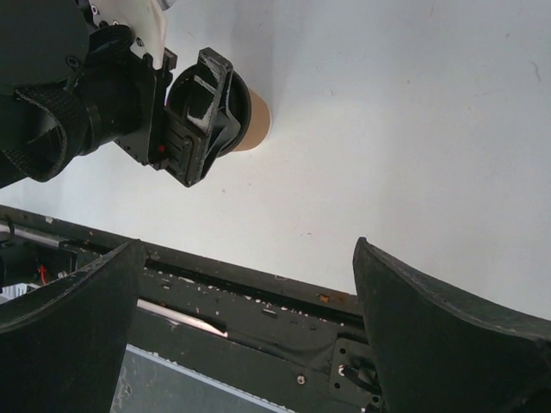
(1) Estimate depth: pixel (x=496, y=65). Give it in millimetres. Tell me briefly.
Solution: Maybe 342 mm.
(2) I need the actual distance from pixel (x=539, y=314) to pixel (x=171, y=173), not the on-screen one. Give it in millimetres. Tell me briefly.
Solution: It's about 340 mm.
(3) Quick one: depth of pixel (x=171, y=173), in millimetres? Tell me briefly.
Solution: Looks like 274 mm.
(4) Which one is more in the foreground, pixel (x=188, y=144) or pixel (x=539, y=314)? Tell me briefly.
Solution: Pixel (x=188, y=144) sits closer.
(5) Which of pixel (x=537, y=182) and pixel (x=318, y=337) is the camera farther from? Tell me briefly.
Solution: Pixel (x=318, y=337) lies farther out.
